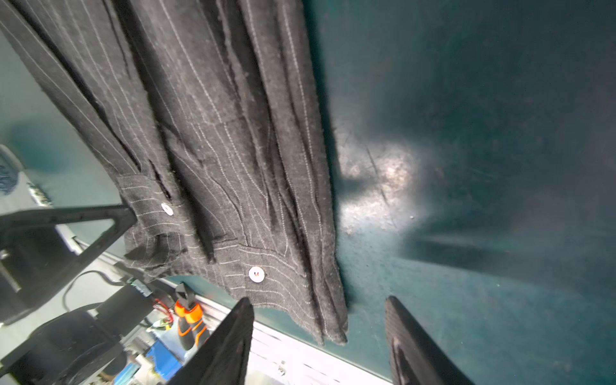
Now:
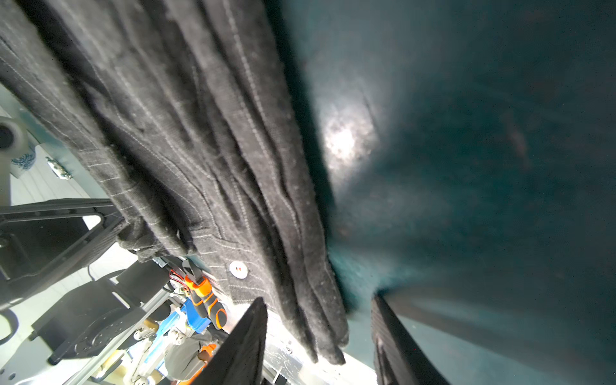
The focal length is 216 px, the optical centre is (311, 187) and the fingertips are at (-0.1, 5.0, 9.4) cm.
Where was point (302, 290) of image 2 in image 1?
[318, 277]
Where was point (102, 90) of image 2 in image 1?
[175, 132]
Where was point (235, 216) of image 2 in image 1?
[274, 221]
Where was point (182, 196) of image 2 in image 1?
[212, 213]
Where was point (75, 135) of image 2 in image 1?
[118, 162]
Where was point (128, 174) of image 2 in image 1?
[180, 193]
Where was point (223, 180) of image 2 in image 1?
[273, 194]
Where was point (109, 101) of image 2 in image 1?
[179, 140]
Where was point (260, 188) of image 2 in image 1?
[295, 200]
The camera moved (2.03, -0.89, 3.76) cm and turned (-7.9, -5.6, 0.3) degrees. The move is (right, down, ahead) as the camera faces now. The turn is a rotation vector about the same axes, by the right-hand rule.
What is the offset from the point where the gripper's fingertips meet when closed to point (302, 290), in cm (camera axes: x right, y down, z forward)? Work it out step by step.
In image 1: (318, 277)
Lens distortion: small
With the camera's turn undone = (318, 277) rotated by (7.9, 5.6, -0.3) degrees = (339, 244)
Shift in y = 244 - 290 = -46 px
Pixels from centre = 244 - 187 = 57 px
Depth = (focal length · move down - pixels from centre · move ahead) / shift = (216 · (-0.89) - 57 · 3.76) / (-46) = (-192.24 - 214.32) / (-46) = -406.56 / (-46) = 8.8 cm
Right of the camera ≈ -0.4 cm
Down from the camera ≈ 4.0 cm
From the fingertips = (right, down, depth) - fingertips = (-0.4, 4.0, 8.8) - (-0.1, 5.0, 9.4) = (-0.3, -1.0, -0.6) cm
Would the fingertips close on that exact spot? maybe
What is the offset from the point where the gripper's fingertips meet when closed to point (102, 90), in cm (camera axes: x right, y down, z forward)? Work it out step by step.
In image 1: (175, 132)
Lens distortion: small
With the camera's turn undone = (175, 132) rotated by (7.9, 5.6, -0.3) degrees = (197, 104)
Shift in x = 197 - 102 = 95 px
Pixels from centre = 197 - 311 = -114 px
Depth = (focal length · move right - pixels from centre · move ahead) / shift = (216 · 2.03 - (-114) · 3.76) / 95 = (438.48 - (-428.64)) / 95 = 867.12 / 95 = 9.1 cm
Right of the camera ≈ -8.9 cm
Down from the camera ≈ -3.8 cm
From the fingertips = (right, down, depth) - fingertips = (-8.9, -3.8, 9.1) - (-0.1, 5.0, 9.4) = (-8.8, -8.8, -0.3) cm
Would the fingertips close on that exact spot? no
